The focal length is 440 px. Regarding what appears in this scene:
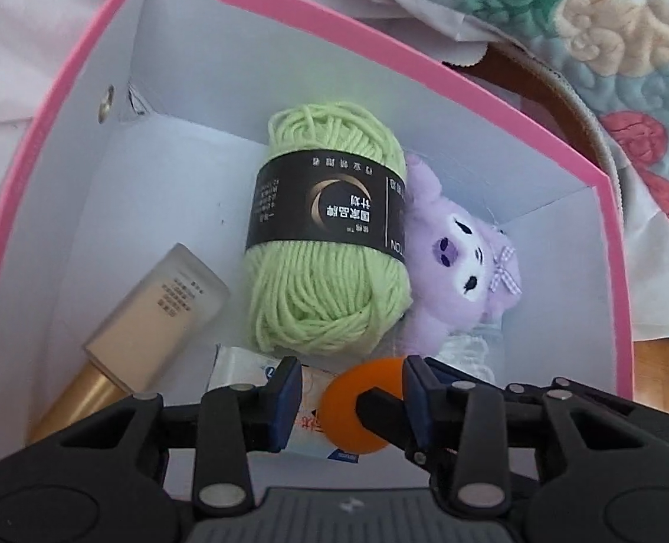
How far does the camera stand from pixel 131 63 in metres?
0.19

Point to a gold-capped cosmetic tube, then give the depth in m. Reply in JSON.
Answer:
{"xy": [150, 326], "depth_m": 0.171}

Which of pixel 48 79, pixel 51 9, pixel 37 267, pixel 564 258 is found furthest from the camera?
pixel 564 258

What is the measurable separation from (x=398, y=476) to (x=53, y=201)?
9.04 inches

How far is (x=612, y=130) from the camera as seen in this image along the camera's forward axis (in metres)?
0.23

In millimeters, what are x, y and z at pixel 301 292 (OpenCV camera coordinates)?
(-13, 8, 178)

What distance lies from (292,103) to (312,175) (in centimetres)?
5.6

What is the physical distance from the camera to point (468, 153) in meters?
0.24

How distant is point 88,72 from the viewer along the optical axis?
4.98 inches

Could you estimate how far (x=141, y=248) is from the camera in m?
0.21

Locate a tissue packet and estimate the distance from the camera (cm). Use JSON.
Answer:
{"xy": [245, 368], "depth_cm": 19.9}

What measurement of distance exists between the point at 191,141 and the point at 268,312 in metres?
0.12

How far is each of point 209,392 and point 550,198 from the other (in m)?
0.27

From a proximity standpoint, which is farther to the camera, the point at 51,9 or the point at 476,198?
the point at 476,198

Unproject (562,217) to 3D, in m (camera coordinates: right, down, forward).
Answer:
(0.155, -0.037, 0.271)

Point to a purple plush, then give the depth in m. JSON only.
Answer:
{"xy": [463, 267], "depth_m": 0.227}

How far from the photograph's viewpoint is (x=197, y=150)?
0.24 meters

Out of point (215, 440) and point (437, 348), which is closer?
point (215, 440)

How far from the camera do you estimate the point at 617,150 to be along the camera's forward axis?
0.23 meters

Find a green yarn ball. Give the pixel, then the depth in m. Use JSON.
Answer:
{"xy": [327, 267], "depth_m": 0.180}

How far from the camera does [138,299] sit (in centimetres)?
17.1

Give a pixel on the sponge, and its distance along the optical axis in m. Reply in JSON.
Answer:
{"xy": [339, 421], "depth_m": 0.192}

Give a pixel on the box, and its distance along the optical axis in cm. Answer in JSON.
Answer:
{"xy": [49, 185], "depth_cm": 12.5}
